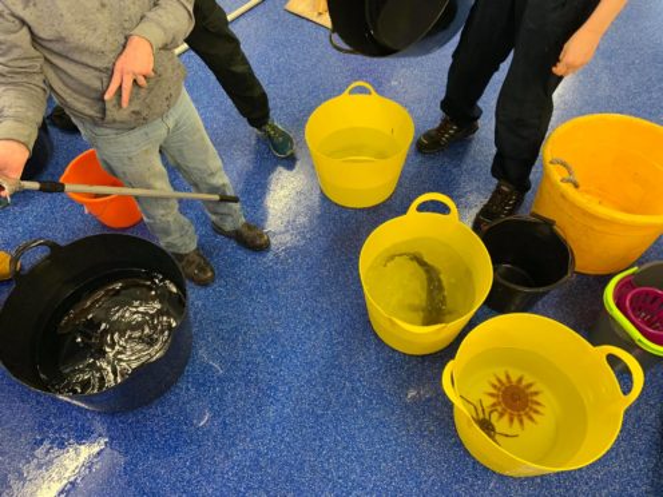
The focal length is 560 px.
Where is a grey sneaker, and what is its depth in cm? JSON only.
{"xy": [444, 135], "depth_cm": 209.0}
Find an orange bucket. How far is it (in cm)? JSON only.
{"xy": [106, 203], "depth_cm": 183.5}
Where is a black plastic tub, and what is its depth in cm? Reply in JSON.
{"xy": [525, 262], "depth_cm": 179.3}
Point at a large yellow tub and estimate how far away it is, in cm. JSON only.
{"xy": [358, 146], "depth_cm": 210.4}
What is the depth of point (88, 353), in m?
1.651
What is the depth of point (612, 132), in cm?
175.9
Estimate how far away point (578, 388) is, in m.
1.516
